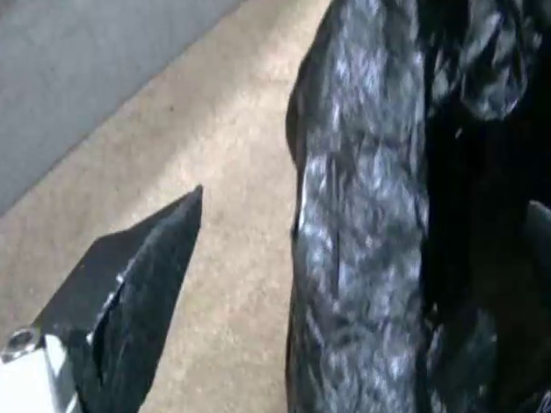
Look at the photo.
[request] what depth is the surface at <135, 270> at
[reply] about 9.2 cm
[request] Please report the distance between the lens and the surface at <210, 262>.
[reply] about 40.2 cm
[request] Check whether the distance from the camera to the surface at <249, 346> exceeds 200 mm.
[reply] yes
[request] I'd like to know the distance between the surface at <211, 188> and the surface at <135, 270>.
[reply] about 34.4 cm
